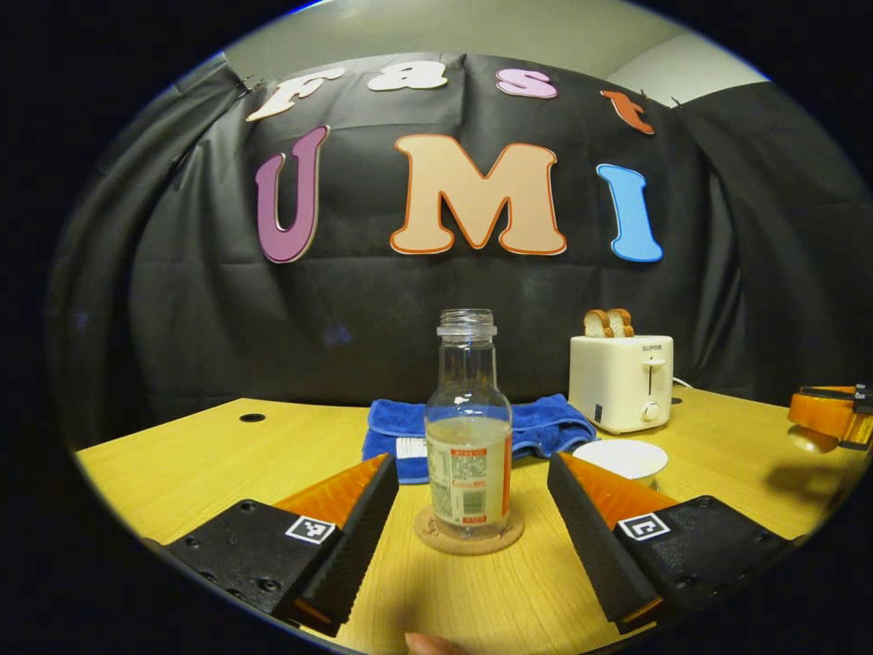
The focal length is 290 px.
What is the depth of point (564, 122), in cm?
58.2
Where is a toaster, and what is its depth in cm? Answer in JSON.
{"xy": [619, 367], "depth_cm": 38.6}
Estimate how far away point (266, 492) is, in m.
0.235
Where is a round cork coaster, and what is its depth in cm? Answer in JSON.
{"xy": [457, 547], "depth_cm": 18.9}
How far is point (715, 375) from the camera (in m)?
0.581
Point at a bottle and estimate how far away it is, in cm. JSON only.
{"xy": [466, 410], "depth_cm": 18.9}
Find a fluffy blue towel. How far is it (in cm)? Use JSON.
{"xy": [550, 426], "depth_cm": 38.5}
